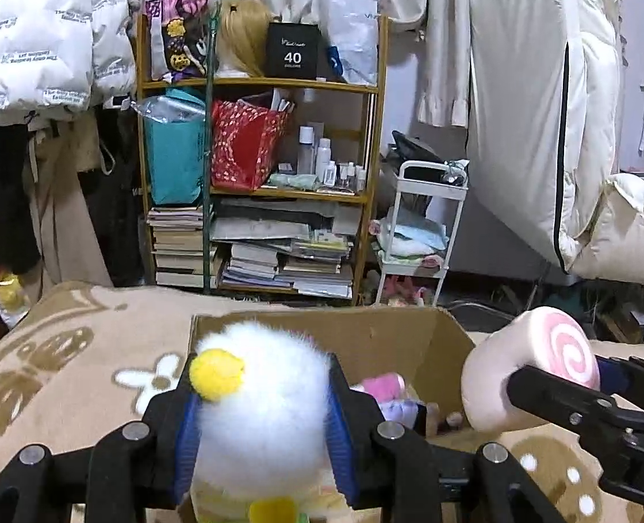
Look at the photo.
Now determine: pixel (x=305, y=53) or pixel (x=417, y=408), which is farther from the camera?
pixel (x=305, y=53)
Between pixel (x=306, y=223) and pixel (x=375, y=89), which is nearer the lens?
pixel (x=375, y=89)
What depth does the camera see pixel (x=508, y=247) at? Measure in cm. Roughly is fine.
~141 cm
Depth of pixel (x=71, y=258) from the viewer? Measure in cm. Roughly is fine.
~91 cm
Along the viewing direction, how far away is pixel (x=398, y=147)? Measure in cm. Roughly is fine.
~87 cm
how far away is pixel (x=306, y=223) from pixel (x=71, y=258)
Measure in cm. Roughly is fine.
~77 cm
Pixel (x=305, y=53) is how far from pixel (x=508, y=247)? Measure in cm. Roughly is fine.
~113 cm
